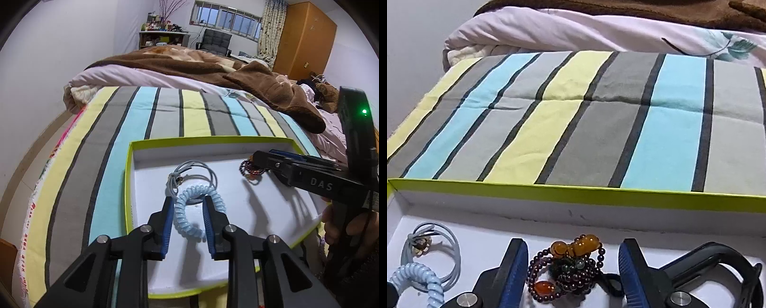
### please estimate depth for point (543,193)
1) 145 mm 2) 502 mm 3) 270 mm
1

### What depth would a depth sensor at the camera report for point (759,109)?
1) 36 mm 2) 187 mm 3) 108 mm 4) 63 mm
2

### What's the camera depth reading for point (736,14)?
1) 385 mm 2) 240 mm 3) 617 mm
1

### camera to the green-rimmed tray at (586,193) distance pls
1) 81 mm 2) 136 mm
2

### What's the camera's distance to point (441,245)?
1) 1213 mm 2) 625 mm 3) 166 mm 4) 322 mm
3

